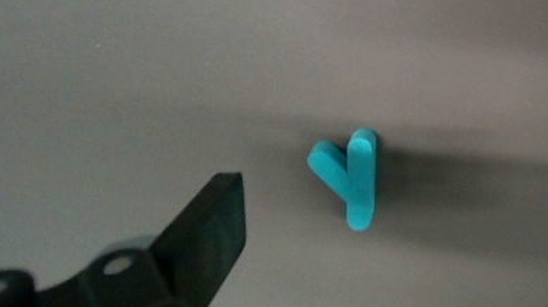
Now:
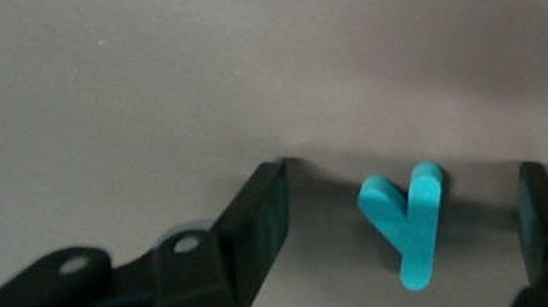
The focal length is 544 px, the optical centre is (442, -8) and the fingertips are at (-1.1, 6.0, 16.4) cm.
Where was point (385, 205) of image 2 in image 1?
[331, 165]
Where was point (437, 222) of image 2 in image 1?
[375, 171]
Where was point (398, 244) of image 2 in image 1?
[343, 194]
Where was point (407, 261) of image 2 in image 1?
[351, 207]
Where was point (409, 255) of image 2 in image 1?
[353, 202]
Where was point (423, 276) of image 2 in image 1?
[366, 218]
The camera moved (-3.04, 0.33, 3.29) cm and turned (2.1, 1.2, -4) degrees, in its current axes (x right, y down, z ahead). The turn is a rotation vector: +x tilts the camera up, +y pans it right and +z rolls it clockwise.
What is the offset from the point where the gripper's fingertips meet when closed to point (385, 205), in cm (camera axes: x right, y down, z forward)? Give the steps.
Match in image 1: (331, 165)
Lens distortion: small
Without the rotation = (331, 165) rotated by (-2.1, -1.2, 4) degrees = (305, 179)
Parallax in x = 305 - 385 = -80 px
Pixels from centre = 305 - 442 = -137 px
Depth = (focal length × move right - pixels from centre × move ahead) / parallax = (544 × (-3.04) - (-137) × 3.29) / (-80) = (-1653.76 - (-450.73)) / (-80) = -1203.03 / (-80) = 15.0 cm
Right of the camera = (x - centre x) × depth / focal length = (385 - 442) × 15.0 / 544 = -1.6 cm
Down from the camera = (y - centre y) × depth / focal length = (205 - (-8)) × 15.0 / 544 = 5.9 cm
From the fingertips = (right, down, depth) - fingertips = (-1.6, 5.9, 15.0) - (-1.1, 6.0, 16.4) = (-0.5, -0.1, -1.4) cm
Would closing now pinch that exact spot? yes
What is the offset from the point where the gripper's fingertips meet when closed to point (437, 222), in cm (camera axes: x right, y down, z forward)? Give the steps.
Match in image 1: (375, 171)
Lens distortion: small
Without the rotation = (375, 171) rotated by (-2.1, -1.2, 4) degrees = (349, 188)
Parallax in x = 349 - 437 = -88 px
Pixels from centre = 349 - 442 = -93 px
Depth = (focal length × move right - pixels from centre × move ahead) / parallax = (544 × (-3.04) - (-93) × 3.29) / (-88) = (-1653.76 - (-305.97)) / (-88) = -1347.79 / (-88) = 15.3 cm
Right of the camera = (x - centre x) × depth / focal length = (437 - 442) × 15.3 / 544 = -0.1 cm
Down from the camera = (y - centre y) × depth / focal length = (222 - (-8)) × 15.3 / 544 = 6.5 cm
From the fingertips = (right, down, depth) - fingertips = (-0.1, 6.5, 15.3) - (-1.1, 6.0, 16.4) = (1.0, 0.5, -1.1) cm
Would closing now pinch that exact spot? yes
